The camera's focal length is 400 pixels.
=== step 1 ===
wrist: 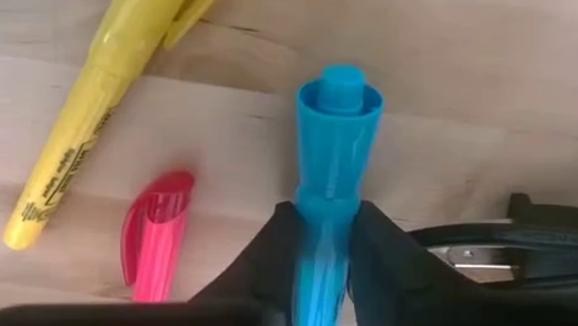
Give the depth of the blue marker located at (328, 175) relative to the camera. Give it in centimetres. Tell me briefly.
Maybe 9.3 cm.
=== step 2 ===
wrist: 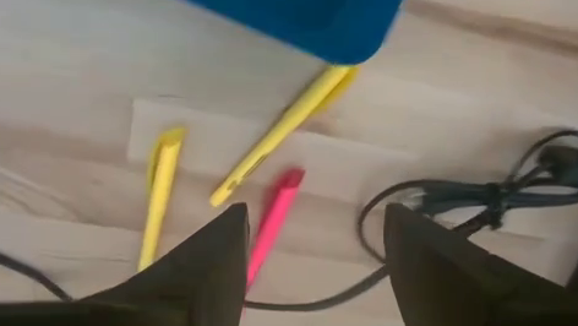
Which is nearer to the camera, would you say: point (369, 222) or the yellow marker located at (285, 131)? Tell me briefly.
The yellow marker located at (285, 131) is nearer the lens.
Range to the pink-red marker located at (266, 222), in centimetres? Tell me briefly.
Close to 26.9 cm.
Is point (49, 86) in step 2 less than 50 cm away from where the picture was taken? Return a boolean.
True
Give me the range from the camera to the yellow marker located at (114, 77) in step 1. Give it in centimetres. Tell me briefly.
Its depth is about 8.3 cm.
